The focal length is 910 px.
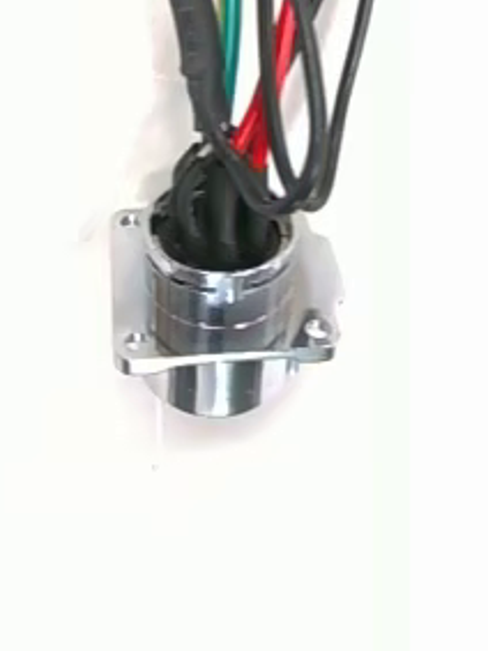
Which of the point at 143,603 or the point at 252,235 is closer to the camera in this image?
the point at 252,235

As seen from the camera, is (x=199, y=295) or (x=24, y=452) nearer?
(x=199, y=295)

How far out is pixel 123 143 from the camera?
0.490ft

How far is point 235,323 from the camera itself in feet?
0.429

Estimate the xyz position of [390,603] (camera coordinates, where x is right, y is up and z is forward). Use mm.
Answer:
(28, -53, 186)

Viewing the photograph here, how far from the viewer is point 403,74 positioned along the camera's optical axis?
143mm

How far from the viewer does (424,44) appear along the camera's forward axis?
0.141 meters

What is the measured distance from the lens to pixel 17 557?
184 millimetres

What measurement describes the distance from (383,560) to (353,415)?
0.104 ft

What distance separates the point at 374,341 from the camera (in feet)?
0.535

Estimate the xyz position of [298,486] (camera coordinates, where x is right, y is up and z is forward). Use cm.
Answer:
(1.0, -2.9, 17.6)

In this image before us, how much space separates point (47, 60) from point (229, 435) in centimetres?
7.5

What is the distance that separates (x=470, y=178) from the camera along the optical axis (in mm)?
150

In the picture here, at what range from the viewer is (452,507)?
6.97 inches

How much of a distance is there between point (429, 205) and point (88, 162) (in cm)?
5.8

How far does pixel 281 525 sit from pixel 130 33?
0.315 feet

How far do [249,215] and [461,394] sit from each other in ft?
0.202

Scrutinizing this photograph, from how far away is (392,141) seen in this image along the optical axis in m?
0.148

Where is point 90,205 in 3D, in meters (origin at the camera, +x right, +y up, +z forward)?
(-0.026, 0.021, 0.154)

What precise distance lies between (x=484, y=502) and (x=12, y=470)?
0.290 feet

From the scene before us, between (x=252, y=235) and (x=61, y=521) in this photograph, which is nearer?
(x=252, y=235)
